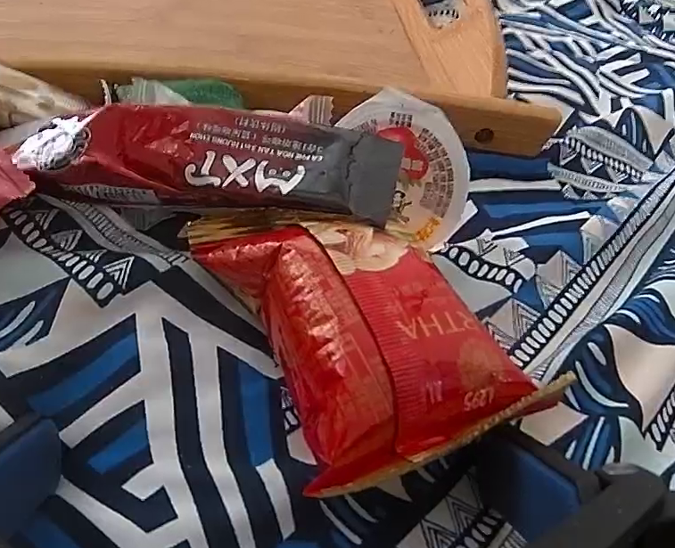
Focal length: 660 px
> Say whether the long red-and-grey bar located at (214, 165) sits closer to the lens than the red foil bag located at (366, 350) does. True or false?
false
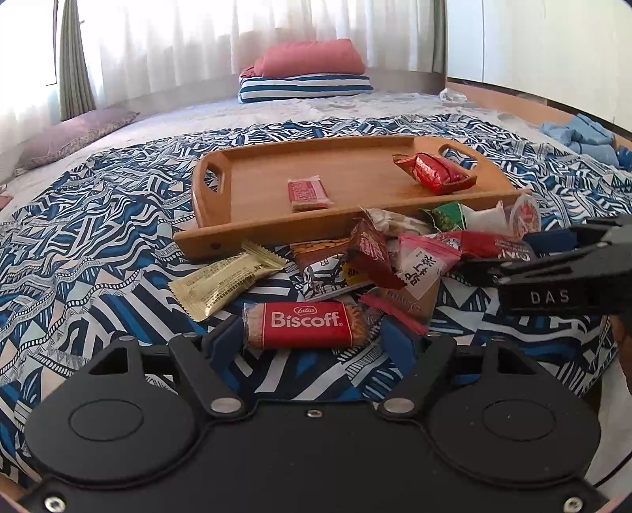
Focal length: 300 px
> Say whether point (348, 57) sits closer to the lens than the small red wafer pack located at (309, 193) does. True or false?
false
